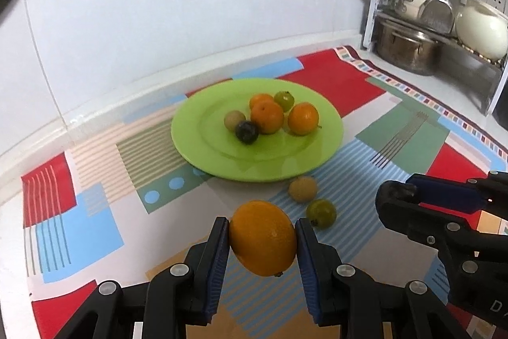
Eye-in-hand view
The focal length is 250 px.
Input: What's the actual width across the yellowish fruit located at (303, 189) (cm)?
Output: 2.8 centimeters
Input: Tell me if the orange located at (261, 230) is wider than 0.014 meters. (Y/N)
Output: Y
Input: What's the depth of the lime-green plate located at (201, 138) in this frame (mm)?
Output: Estimated at 289 millimeters.
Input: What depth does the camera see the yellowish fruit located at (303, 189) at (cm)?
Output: Somewhere near 22.7 centimeters.
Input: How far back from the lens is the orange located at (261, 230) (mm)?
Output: Roughly 106 millimeters.
